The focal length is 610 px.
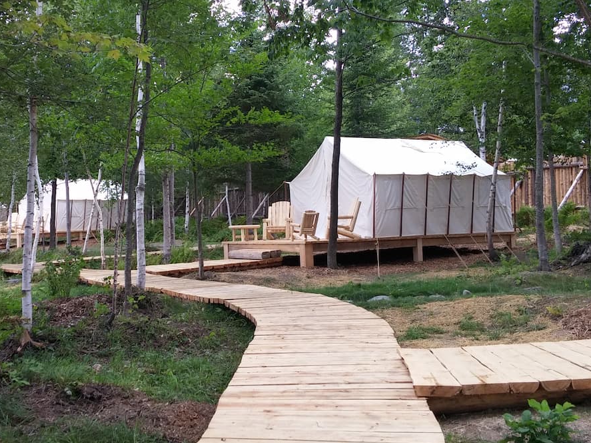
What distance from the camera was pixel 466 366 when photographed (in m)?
4.41

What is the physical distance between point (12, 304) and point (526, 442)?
5.94 meters

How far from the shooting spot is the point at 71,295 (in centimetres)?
958

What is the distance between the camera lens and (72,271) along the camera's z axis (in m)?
9.01

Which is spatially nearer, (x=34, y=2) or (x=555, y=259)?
(x=34, y=2)

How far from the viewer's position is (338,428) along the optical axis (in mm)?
3322

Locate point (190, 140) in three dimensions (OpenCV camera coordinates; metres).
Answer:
(-1.90, -1.46, 10.77)

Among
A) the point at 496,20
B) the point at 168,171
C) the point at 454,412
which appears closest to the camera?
the point at 454,412

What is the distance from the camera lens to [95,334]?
6283 millimetres

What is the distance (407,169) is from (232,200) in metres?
15.6

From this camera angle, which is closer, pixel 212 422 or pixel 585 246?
pixel 212 422

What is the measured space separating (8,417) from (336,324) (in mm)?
3435

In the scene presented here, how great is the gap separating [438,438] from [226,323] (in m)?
5.27

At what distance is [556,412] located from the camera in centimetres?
333

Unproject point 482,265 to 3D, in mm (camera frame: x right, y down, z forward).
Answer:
(4088, 962, 13944)

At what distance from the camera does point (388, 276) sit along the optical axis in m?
12.9

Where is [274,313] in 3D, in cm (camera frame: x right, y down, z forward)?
(-26, 107, 711)

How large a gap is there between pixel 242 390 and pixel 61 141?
10.3 m

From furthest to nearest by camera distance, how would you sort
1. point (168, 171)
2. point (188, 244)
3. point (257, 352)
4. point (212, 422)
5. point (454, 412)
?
1. point (188, 244)
2. point (168, 171)
3. point (257, 352)
4. point (454, 412)
5. point (212, 422)

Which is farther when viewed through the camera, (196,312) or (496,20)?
(496,20)

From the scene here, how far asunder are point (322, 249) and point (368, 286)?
4.10 metres

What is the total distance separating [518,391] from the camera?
3.99 m

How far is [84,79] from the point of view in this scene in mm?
5632
